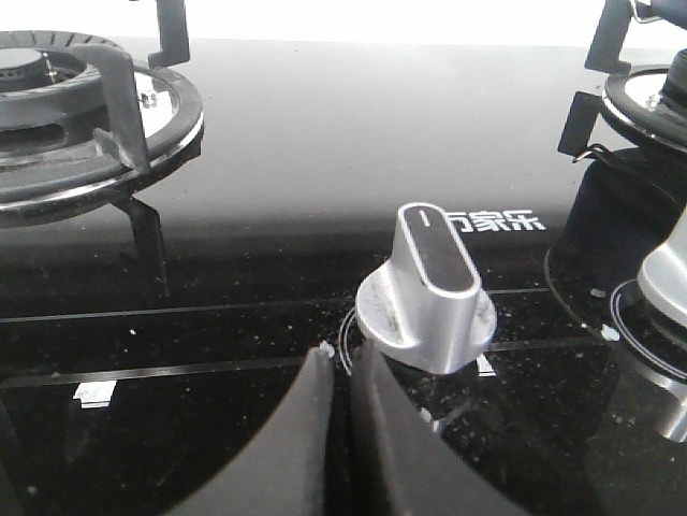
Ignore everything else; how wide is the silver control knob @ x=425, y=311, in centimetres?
3.9
